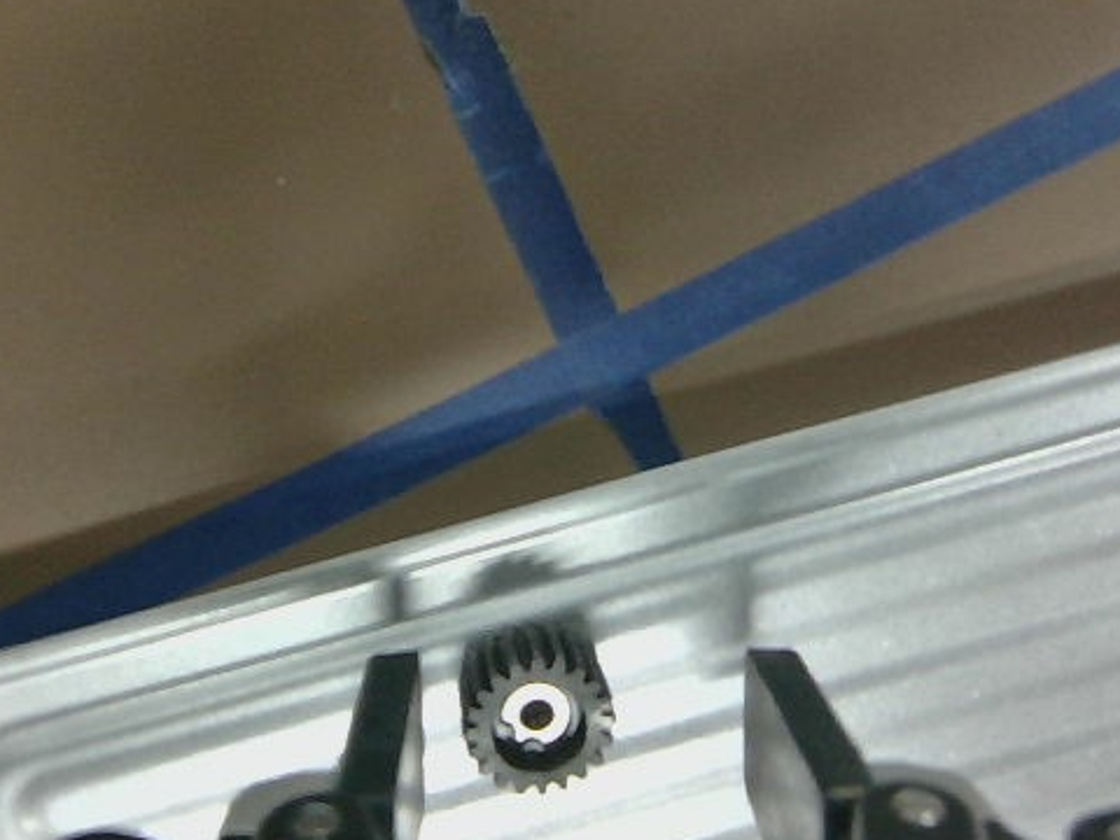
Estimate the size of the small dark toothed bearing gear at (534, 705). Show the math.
Real size ≈ 2.2 cm
Opposite edges: (516, 629), (554, 783)
Size in the image = √((554 − 516)² + (783 − 629)²) = 159 px
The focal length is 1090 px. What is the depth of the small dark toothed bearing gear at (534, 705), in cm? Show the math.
Depth = focal length × real size / size in the image = 1090 × 2.2 / 159 = 15.1 cm
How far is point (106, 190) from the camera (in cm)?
15.5
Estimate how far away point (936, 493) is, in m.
0.166
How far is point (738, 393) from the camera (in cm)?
16.5
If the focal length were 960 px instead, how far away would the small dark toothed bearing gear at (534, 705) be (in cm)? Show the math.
Depth = focal length × real size / size in the image = 960 × 2.2 / 159 = 13.3 cm
